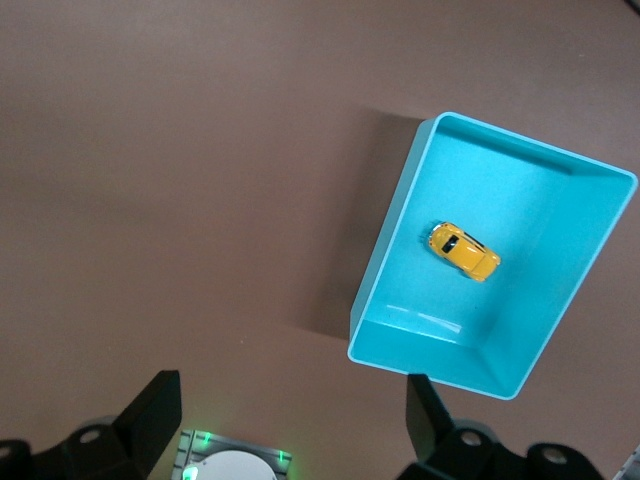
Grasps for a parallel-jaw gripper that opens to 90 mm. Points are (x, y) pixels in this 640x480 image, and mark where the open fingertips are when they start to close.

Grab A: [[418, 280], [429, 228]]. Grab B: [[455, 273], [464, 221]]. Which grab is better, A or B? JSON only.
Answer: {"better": "B", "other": "slips"}

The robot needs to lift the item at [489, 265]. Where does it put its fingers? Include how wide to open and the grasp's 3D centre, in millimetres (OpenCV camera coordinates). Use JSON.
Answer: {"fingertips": [[445, 265], [475, 230]], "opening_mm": 64, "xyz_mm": [194, 9, 541]}

